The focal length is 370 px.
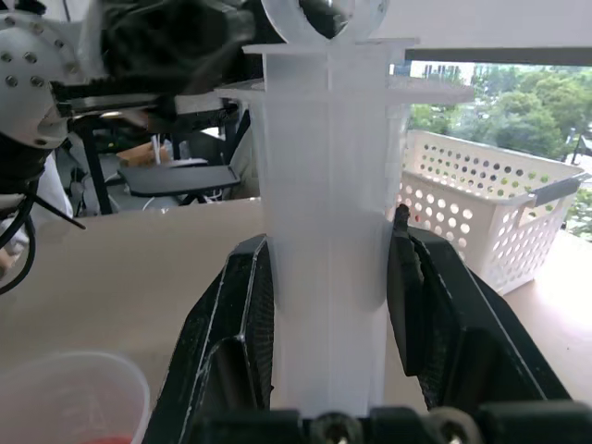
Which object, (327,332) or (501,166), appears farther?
(501,166)

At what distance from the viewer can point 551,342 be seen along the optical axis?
0.316m

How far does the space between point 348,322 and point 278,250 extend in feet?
0.085

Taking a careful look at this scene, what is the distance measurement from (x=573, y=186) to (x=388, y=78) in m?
0.361

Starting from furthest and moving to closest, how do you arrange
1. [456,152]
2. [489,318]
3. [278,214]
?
[456,152], [278,214], [489,318]

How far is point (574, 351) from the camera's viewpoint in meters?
0.307

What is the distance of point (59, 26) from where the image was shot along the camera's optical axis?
0.184m

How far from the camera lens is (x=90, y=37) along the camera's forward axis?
0.166 metres

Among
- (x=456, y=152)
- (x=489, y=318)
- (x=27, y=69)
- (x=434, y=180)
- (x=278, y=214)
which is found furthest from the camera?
(x=456, y=152)

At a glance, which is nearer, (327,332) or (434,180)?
(327,332)

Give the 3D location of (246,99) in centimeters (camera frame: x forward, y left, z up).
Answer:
(8.5, 1.0, 2.8)

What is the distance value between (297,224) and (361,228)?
1.5cm

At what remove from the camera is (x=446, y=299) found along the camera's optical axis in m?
0.064

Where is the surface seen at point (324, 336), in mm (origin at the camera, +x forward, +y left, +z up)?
(95, -9, -30)

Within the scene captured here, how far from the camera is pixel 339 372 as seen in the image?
0.099 metres

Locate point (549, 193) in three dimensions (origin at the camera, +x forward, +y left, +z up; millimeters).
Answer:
(320, -230, 25)

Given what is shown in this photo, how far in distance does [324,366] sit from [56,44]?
0.201m

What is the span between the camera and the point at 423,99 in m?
0.073

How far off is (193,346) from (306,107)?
0.051 meters

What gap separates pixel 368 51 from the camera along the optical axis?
7.2 cm

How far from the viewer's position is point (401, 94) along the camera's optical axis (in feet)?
0.240

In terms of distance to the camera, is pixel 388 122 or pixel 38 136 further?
pixel 38 136
